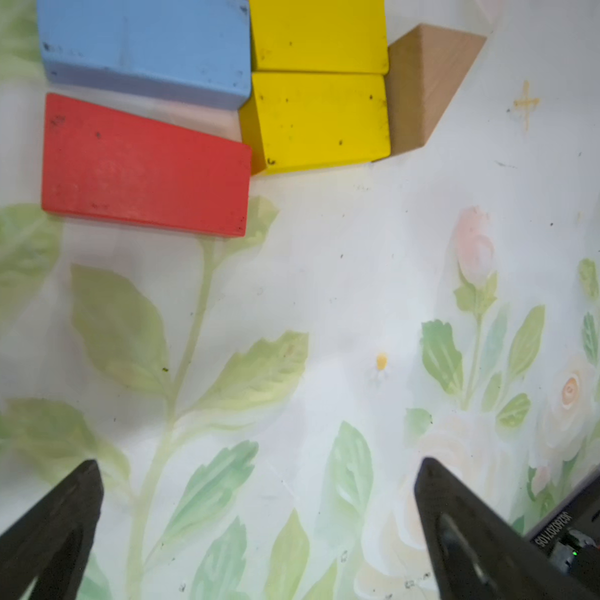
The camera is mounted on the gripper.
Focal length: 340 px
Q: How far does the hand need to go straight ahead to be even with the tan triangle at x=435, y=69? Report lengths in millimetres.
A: Approximately 89 mm
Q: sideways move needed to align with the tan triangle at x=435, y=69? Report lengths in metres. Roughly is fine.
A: 0.07 m right
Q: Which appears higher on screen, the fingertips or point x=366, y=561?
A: The fingertips
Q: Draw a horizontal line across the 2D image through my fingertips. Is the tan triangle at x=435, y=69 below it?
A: No
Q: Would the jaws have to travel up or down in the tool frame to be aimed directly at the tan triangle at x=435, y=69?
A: Up
